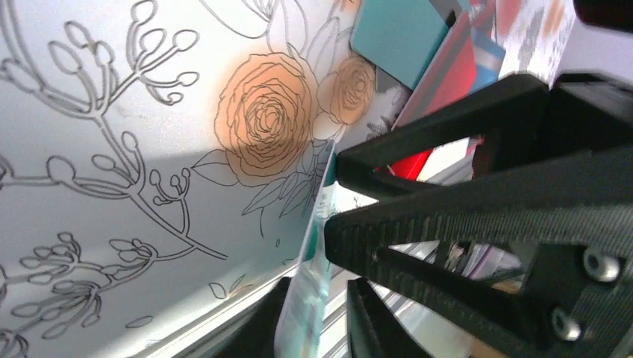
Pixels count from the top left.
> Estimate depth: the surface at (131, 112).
7.0 cm
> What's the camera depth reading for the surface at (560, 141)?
10.6 cm
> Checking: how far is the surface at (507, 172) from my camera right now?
7.7 cm
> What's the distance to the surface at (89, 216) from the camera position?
7.0 cm
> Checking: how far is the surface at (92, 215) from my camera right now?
7.1 cm
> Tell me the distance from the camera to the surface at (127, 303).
8.4 cm
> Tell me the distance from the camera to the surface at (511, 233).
7.2 cm
